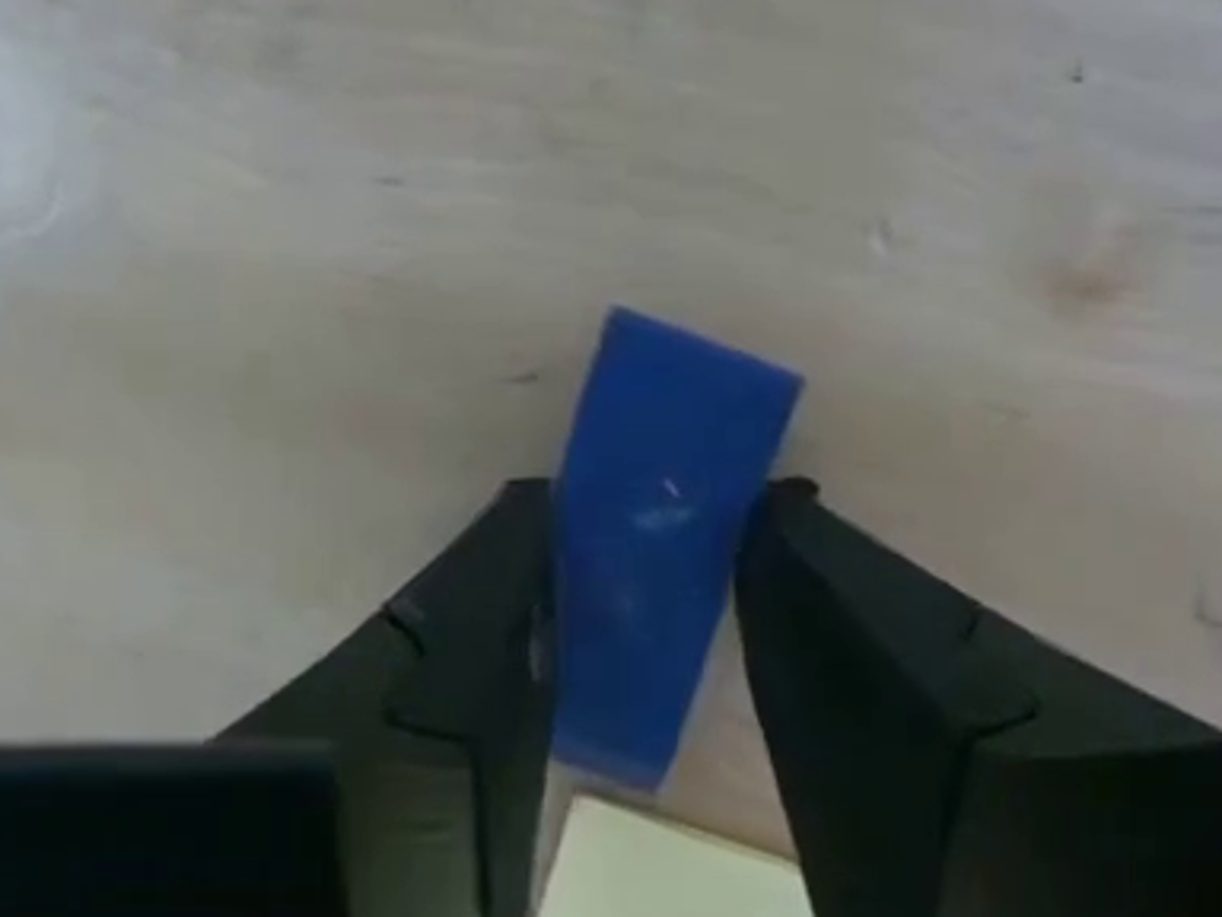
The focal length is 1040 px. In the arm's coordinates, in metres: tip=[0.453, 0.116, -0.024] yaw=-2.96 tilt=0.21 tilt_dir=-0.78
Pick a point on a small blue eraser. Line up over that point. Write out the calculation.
Small blue eraser: at (685, 409)
Spot straight below the gripper: (671, 532)
Offset right in the image ≈ 0.001 m
Offset up in the image ≈ 0.017 m
Image right, in the arm's axes = (cos(yaw), sin(yaw)) = (cos(-2.96), sin(-2.96)) = (-0.984, -0.181)
Image up, in the arm's axes = (-sin(yaw), cos(yaw)) = (0.181, -0.984)
Move = offset right × image right + offset up × image up = 0.001 × (-0.984, -0.181) + 0.017 × (0.181, -0.984) = (0.002, -0.017) m
Target = tip + move = (0.453, 0.116) + (0.002, -0.017) = (0.455, 0.099) m
Length of the move = √(0.002² + (-0.017)²) = 0.017 m
Lined up before moving (within 0.02 m)? 0.017 < 0.02, so yes
